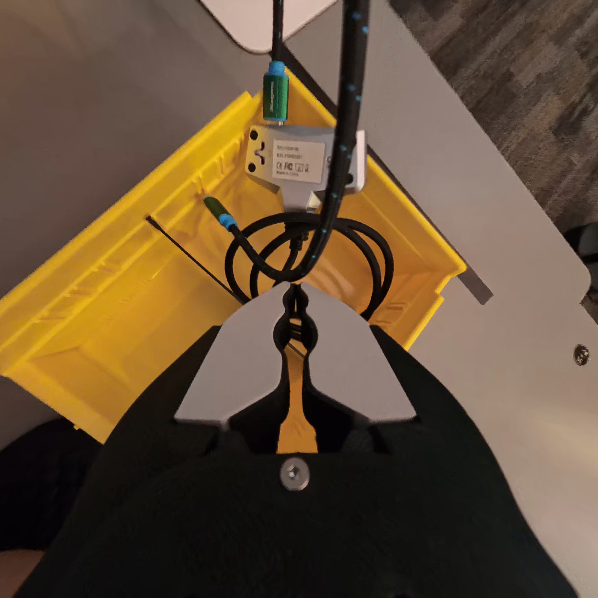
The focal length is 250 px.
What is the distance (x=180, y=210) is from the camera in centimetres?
20.4

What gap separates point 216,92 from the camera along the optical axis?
26.9cm

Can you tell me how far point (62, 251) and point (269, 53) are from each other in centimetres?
30.4

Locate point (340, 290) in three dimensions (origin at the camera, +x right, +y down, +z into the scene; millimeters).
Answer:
(48, -10, 289)

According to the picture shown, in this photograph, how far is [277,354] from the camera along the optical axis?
0.272ft

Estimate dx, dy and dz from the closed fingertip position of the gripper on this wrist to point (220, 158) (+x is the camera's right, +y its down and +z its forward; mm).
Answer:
(-60, -102, 49)

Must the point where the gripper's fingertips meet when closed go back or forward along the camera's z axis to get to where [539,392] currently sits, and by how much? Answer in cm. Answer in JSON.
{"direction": "forward", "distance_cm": 23.8}

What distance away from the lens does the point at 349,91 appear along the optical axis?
0.073 m

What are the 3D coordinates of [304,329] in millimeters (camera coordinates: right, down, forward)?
(2, 13, 103)

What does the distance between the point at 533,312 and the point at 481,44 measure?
1.716 metres

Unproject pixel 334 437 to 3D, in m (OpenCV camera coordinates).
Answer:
(0.010, 0.040, 0.072)

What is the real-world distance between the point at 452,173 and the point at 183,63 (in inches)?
13.46

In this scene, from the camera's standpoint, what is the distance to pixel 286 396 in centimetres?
7.3

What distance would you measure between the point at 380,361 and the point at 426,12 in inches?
74.72

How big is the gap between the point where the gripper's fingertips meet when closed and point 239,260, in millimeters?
140

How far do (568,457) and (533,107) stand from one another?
1782 millimetres

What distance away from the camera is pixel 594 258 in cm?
126.0

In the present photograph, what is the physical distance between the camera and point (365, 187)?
0.673 ft

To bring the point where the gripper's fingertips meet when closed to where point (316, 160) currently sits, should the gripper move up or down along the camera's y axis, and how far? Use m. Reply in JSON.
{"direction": "up", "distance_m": 0.094}

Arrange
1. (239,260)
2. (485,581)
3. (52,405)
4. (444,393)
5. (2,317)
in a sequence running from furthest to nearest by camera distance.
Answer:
1. (239,260)
2. (52,405)
3. (2,317)
4. (444,393)
5. (485,581)

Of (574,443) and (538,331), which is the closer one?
(538,331)

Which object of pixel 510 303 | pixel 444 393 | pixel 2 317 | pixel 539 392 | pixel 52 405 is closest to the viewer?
pixel 444 393

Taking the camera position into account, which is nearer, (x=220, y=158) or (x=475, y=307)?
(x=220, y=158)

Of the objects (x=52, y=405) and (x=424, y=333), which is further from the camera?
(x=424, y=333)

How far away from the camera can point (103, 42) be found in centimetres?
24.6

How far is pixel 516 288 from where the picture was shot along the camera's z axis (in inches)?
13.80

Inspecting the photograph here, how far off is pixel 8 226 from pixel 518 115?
1.991 metres
